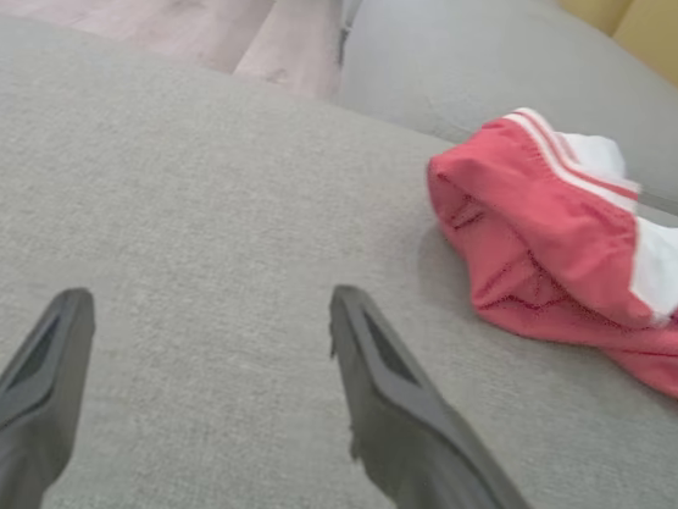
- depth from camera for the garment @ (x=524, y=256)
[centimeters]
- 28.2 cm.
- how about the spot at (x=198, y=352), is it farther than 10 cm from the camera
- Yes.
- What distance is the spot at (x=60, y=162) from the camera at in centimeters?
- 27.6 cm.
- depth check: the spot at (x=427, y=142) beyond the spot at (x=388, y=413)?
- Yes.
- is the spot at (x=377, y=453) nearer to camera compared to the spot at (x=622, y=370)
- Yes.
